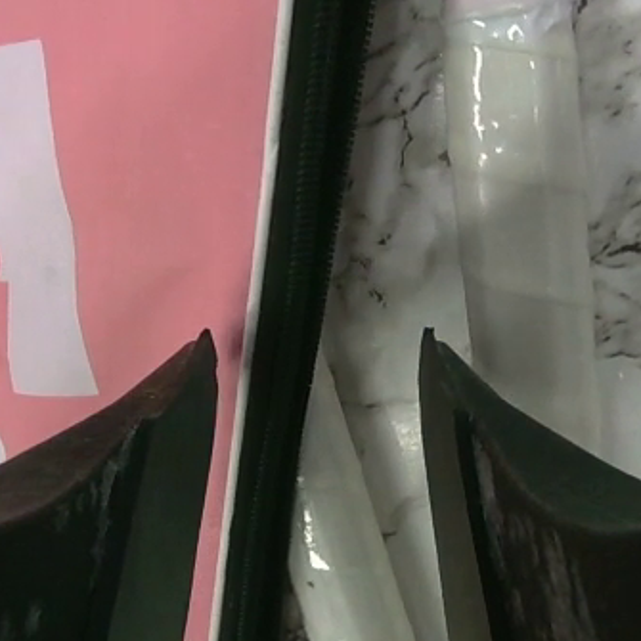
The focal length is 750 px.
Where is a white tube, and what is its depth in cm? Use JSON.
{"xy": [345, 584], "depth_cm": 18.6}
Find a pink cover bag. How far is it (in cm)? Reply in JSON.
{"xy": [71, 16], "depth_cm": 15.4}
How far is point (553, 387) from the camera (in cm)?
14.9
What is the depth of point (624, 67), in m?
0.15
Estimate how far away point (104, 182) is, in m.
0.16
